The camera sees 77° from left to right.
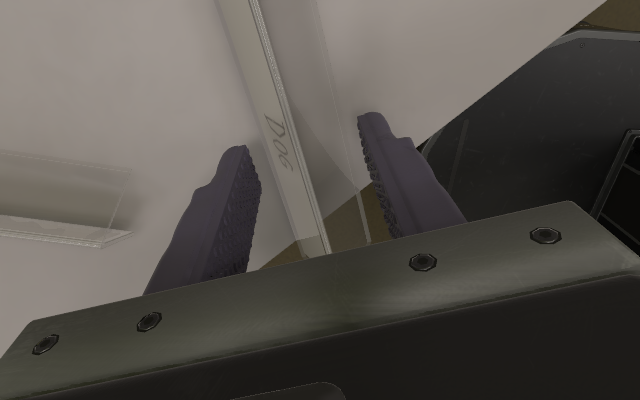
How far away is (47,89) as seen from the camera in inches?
8.01

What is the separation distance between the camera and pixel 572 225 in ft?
0.22

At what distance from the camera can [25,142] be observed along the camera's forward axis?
216 mm

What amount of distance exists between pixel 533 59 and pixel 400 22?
623mm

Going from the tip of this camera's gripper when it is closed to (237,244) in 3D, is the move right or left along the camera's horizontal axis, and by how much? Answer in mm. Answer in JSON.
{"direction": "left", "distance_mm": 22}

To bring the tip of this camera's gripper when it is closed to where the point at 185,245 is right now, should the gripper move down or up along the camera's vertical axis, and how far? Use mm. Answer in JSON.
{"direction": "down", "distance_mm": 34}

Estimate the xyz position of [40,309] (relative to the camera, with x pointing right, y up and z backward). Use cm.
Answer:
(-19.3, -7.5, -27.5)

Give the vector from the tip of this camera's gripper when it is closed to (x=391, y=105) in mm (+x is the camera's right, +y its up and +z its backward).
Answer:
(44, 30, -31)

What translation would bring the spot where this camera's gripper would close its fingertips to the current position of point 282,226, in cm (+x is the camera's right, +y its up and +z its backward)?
(-1.8, -3.8, -6.6)

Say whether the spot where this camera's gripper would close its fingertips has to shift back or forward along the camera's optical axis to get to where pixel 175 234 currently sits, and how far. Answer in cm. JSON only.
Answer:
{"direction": "back", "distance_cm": 6.2}

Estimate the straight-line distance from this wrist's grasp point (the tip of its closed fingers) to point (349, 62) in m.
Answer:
0.06

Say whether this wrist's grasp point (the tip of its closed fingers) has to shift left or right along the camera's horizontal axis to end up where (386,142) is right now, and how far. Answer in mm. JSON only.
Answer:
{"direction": "right", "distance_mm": 29}

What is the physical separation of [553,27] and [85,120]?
0.806ft

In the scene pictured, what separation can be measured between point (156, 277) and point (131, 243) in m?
0.17

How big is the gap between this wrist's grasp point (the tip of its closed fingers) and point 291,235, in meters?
0.08

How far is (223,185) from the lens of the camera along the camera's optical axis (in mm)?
146

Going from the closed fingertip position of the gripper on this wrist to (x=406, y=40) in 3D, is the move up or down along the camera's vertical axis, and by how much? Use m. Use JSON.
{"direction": "up", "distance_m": 0.058}

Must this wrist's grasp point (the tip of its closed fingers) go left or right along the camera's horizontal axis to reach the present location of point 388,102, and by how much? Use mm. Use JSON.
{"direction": "right", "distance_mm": 43}

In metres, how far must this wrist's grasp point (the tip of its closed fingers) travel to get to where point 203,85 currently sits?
0.07

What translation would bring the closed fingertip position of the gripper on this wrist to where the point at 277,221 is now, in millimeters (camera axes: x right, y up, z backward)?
(-21, -35, -64)
